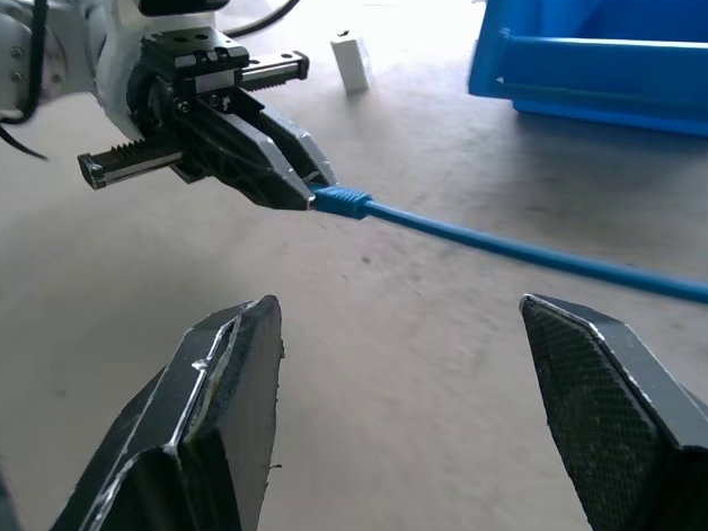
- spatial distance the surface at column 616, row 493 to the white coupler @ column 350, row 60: 28.8 centimetres
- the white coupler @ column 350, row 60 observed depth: 29.4 centimetres
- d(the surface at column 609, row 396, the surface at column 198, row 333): 6.7 centimetres
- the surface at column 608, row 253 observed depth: 17.5 centimetres
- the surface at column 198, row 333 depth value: 7.6 centimetres
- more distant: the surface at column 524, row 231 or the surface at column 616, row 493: the surface at column 524, row 231
